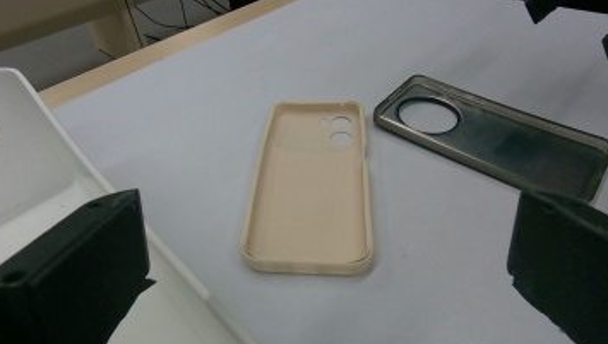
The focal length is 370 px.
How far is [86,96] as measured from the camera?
384 mm

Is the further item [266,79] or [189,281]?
[266,79]

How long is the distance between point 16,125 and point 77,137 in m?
0.096

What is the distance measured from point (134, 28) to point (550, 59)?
1.635 metres

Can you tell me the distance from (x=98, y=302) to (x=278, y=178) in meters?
0.215

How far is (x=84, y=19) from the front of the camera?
145.5 cm

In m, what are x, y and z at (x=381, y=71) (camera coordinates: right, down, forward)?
(0.080, -0.106, 0.391)

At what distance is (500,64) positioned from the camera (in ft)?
1.273

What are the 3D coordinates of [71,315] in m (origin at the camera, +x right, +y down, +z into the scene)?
(-0.039, 0.024, 0.060)

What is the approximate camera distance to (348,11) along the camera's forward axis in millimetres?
512

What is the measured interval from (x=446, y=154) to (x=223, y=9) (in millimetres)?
1794

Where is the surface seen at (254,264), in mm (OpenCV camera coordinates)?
(-30, 55, 221)

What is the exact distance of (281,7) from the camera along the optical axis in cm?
53.5

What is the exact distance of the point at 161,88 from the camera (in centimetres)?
38.8

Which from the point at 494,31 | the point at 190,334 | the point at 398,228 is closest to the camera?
the point at 190,334

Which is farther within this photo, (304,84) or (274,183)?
(304,84)

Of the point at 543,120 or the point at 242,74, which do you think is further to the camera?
the point at 242,74

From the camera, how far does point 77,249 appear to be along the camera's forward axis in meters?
0.062

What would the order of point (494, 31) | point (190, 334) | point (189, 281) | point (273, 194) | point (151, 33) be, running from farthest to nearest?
point (151, 33) → point (494, 31) → point (273, 194) → point (190, 334) → point (189, 281)

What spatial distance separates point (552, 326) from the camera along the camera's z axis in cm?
19.3

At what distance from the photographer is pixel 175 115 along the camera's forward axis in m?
0.350

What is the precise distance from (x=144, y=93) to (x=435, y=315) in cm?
33.8

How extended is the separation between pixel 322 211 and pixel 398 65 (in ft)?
0.709
